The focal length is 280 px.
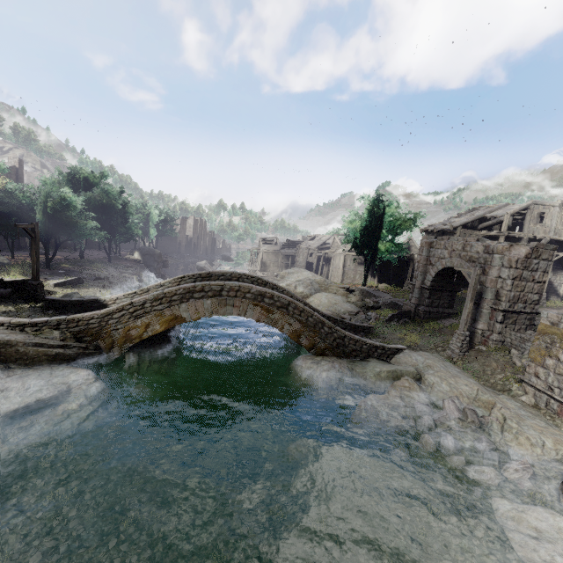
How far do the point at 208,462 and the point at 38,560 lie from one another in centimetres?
425

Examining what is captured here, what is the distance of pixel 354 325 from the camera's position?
19688mm

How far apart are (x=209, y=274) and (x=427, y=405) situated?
42.6ft

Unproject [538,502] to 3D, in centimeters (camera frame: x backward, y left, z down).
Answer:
(-779, -712, 612)

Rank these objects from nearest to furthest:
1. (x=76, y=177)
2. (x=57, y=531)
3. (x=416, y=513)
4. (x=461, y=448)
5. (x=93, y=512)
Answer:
1. (x=57, y=531)
2. (x=93, y=512)
3. (x=416, y=513)
4. (x=461, y=448)
5. (x=76, y=177)

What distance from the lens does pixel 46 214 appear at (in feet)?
87.1

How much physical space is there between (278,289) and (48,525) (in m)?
13.7

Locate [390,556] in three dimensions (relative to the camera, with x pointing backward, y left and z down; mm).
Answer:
(-6719, -2593, 6561)

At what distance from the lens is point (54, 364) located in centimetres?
1147

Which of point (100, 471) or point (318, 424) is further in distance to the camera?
point (318, 424)

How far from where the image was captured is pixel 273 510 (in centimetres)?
779

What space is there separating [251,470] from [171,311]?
25.1ft

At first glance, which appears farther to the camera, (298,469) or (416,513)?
(298,469)

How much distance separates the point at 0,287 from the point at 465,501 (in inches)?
965

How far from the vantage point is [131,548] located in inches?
260

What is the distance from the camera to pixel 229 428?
10.9 meters

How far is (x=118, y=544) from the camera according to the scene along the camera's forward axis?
666cm

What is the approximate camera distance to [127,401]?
11688 millimetres

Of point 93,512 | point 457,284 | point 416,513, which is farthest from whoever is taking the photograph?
point 457,284

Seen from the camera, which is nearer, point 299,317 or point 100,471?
point 100,471

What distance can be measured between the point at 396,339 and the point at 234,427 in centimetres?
1241

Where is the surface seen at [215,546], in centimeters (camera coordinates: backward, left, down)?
(-682, 161, 642)

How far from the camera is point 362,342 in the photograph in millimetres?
15828
